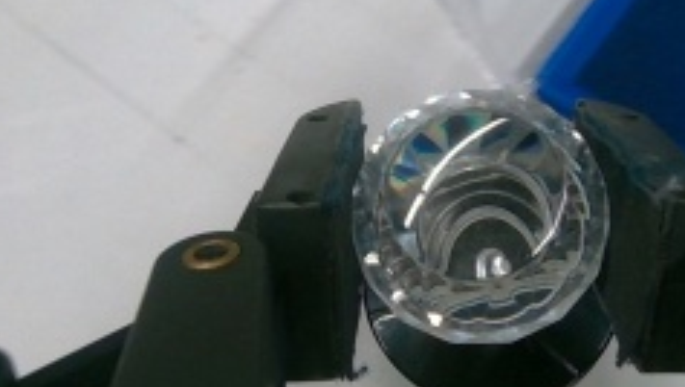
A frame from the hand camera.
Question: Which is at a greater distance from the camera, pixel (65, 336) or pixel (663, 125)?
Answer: pixel (65, 336)

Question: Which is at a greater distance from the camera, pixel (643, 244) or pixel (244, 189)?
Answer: pixel (244, 189)

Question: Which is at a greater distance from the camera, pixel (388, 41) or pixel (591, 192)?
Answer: pixel (388, 41)

